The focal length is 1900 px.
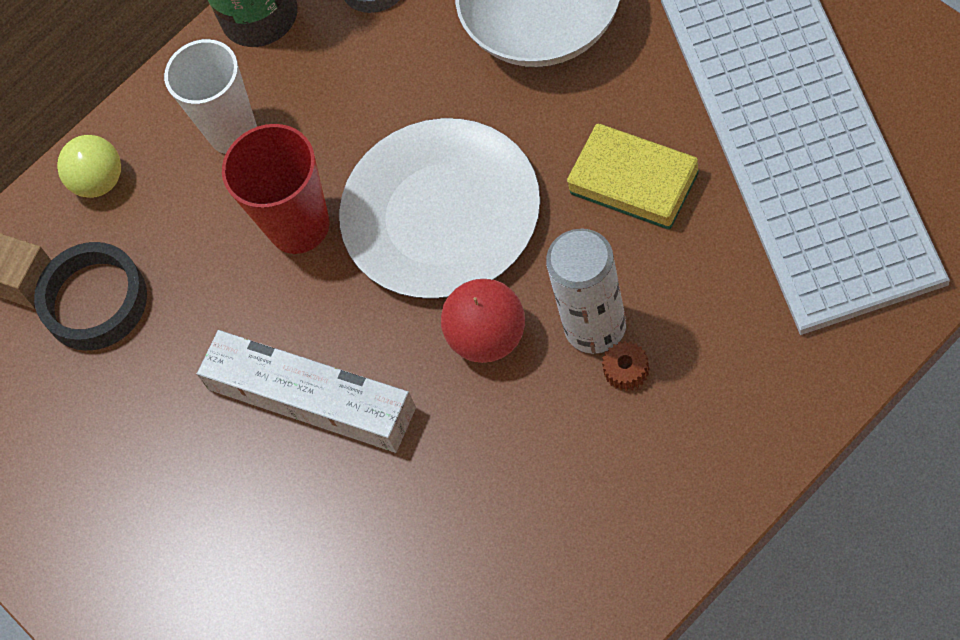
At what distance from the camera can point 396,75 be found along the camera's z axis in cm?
175.8

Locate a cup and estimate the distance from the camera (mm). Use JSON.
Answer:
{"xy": [274, 177], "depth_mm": 1680}

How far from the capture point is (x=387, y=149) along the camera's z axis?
1.707 m

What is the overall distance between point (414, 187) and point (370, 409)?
0.229 meters

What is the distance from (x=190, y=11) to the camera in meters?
2.363

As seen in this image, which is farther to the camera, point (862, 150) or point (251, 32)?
point (251, 32)

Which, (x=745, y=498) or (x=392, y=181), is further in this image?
(x=392, y=181)

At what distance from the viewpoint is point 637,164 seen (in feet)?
5.414

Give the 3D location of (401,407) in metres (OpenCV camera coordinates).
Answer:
(-0.065, 0.072, 1.576)

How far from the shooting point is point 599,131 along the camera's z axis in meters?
1.670

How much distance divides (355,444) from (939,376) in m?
1.070

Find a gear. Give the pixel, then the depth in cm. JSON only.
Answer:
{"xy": [621, 358], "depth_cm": 159.0}

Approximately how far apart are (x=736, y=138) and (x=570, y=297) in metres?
0.253

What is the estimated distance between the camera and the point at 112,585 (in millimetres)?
1587

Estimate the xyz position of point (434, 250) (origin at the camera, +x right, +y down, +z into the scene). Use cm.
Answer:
(-4.0, -6.1, 167.0)

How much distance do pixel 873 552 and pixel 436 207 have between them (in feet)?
3.023

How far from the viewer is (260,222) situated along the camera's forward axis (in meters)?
1.631

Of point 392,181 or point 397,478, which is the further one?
point 392,181

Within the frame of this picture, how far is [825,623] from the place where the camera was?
91.08 inches
